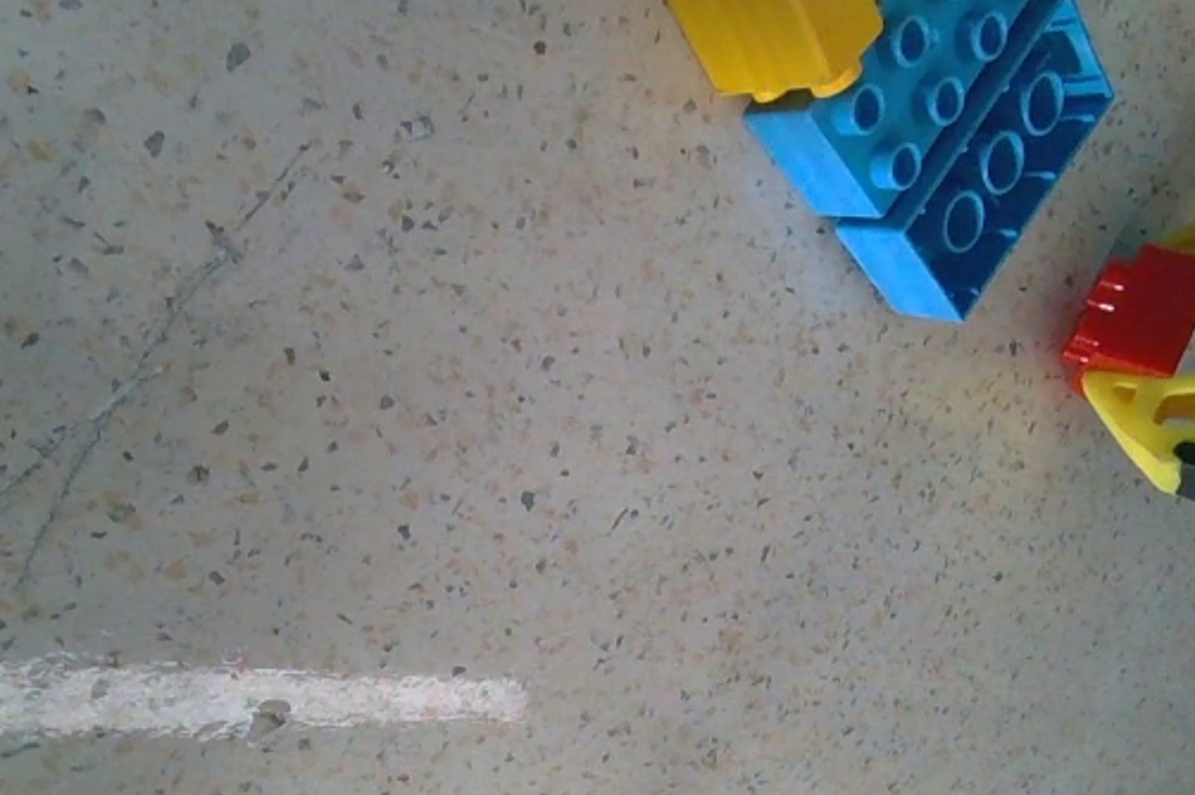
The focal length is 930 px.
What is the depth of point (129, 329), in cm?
14.8
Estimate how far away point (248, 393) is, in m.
0.161
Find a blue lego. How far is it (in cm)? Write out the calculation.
Pixel: (931, 255)
Endpoints: (883, 291), (1094, 51)
Apparent size = sqrt((1094 - 883)**2 + (291 - 51)**2) = 320 px
Physical size ~ 6.7 cm
Depth = focal length * physical size / apparent size = 930 * 6.7 / 320 = 19.5 cm
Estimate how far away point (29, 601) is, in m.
0.154
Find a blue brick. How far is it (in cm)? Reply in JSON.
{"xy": [851, 148], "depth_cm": 18.3}
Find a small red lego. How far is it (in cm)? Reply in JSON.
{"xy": [1136, 327], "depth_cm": 24.3}
